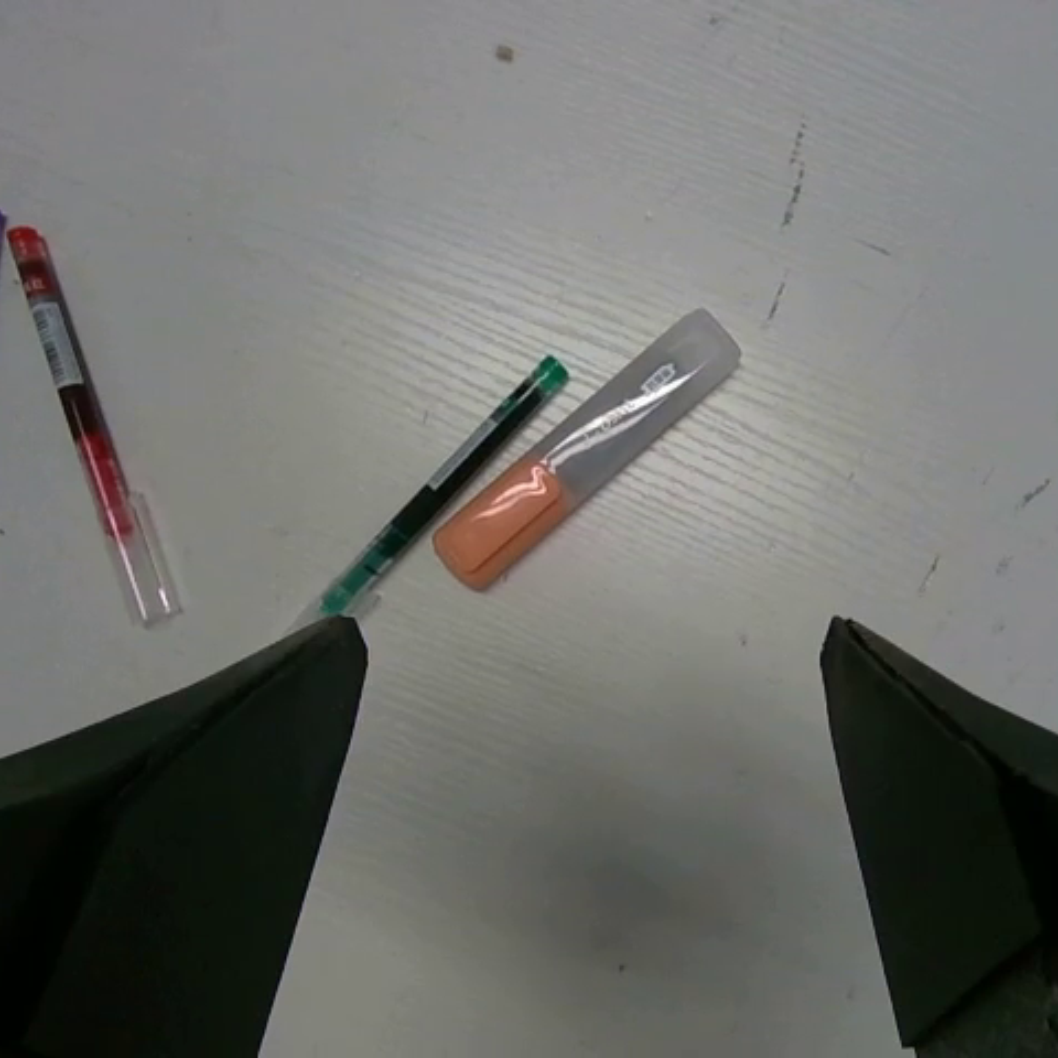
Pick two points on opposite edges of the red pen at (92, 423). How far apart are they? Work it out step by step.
Actual size ≈ 14.2 cm
Opposite edges: (27, 227), (158, 620)
Size in pixels = √((158 - 27)² + (620 - 227)²) = 414 px
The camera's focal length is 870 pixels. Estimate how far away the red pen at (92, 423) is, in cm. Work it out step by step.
Distance from the camera = focal length · actual size / size in pixels = 870 · 14.2 / 414 = 29.8 cm
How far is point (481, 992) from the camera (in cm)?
28.3
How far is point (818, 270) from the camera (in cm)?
29.0
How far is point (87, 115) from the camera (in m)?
0.299
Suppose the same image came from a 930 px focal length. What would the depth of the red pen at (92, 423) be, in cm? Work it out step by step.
Distance from the camera = focal length · actual size / size in pixels = 930 · 14.2 / 414 = 31.9 cm
